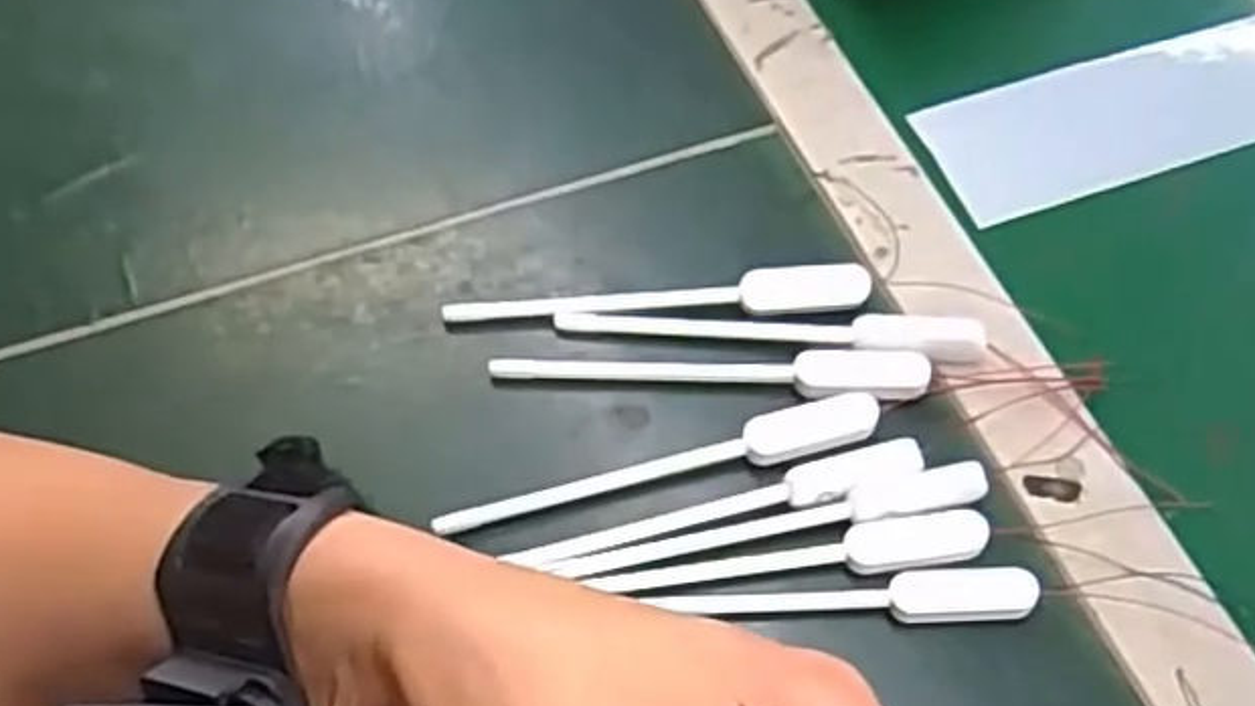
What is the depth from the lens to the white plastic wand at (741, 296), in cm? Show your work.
Opposite edges: (442, 307), (873, 294)
Real span across the view ≈ 14.9 cm
Span in pixels = √((873 - 442)² + (307 - 294)²) = 431 px
Focal length ≈ 1210 px
Depth = focal length · real span / span in pixels = 1210 · 14.9 / 431 = 41.8 cm
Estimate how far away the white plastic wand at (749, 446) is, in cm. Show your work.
Opposite edges: (437, 520), (873, 416)
Real span across the view ≈ 14.2 cm
Span in pixels = √((873 - 437)² + (520 - 416)²) = 448 px
Depth = focal length · real span / span in pixels = 1210 · 14.2 / 448 = 38.4 cm
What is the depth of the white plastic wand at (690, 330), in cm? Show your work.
Opposite edges: (557, 316), (988, 344)
Real span across the view ≈ 14.6 cm
Span in pixels = √((988 - 557)² + (344 - 316)²) = 432 px
Depth = focal length · real span / span in pixels = 1210 · 14.6 / 432 = 40.9 cm
